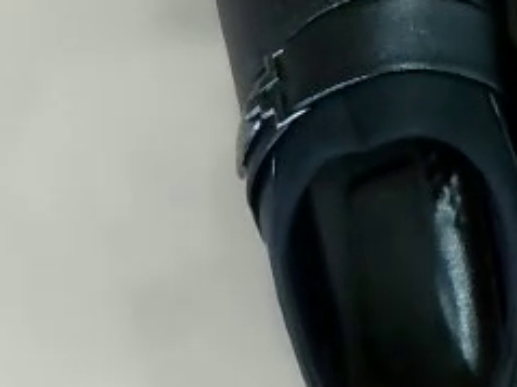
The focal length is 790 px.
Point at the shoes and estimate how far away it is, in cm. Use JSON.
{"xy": [373, 61], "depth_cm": 17.9}
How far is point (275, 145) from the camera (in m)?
0.200
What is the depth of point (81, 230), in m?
0.295
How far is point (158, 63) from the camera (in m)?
0.272
